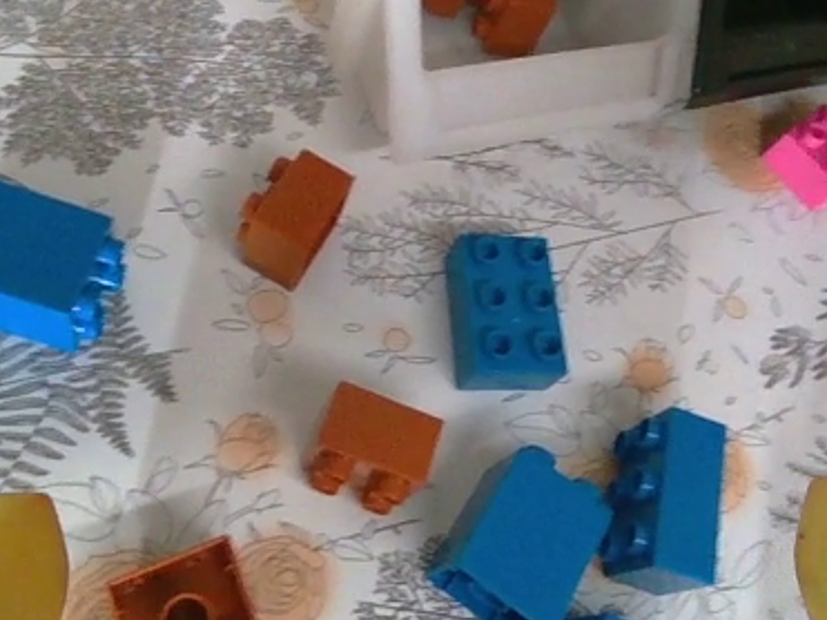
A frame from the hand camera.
Q: Moving the small reddish-brown plastic lego brick at <186, 616> away from the photo's centre by pulling: which side is the puller on, left or right?
A: Left.
Q: In the camera image, which way should you move to go from the small reddish-brown plastic lego brick at <186, 616> toward the blue brick at <507, 333>, left or right?
A: Right.
Q: If this photo were flipped upside down, would the small reddish-brown plastic lego brick at <186, 616> appear above the blue brick at <507, 333>?
A: Yes.
